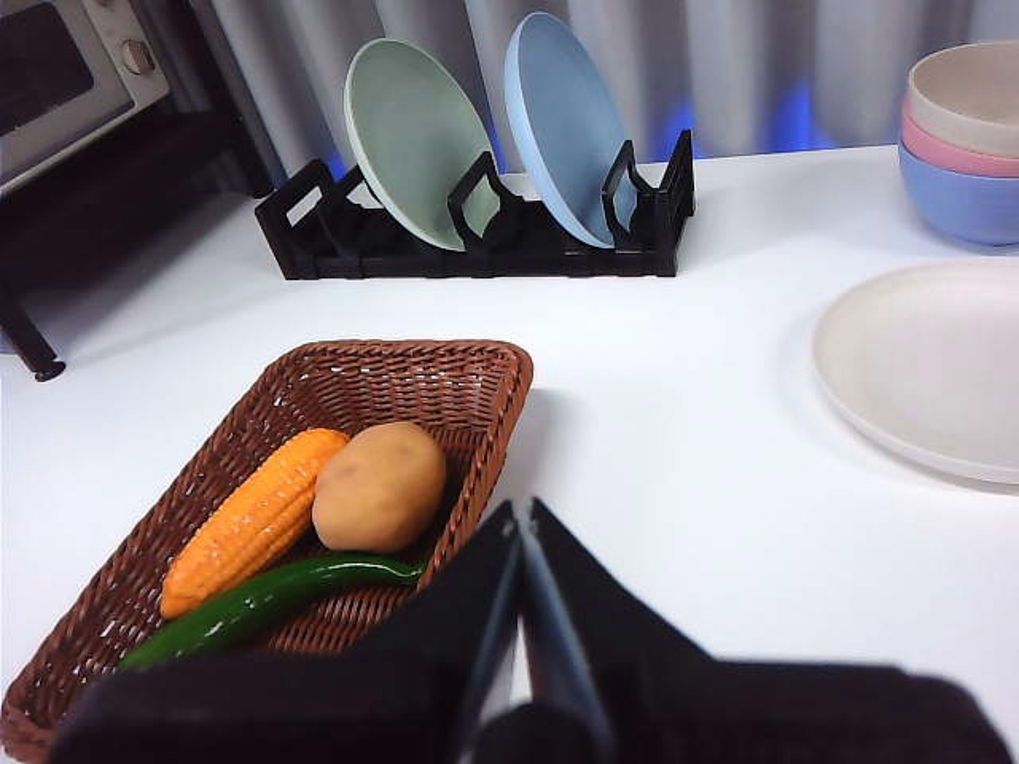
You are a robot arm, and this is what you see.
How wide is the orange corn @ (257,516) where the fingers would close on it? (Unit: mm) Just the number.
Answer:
44
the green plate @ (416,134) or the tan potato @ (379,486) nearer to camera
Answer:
tan potato
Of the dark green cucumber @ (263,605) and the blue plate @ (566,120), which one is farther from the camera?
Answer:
blue plate
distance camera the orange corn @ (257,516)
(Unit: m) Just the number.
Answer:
0.397
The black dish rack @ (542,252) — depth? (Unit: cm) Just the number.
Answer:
63.9
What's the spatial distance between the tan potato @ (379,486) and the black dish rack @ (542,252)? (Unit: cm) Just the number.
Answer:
32.4
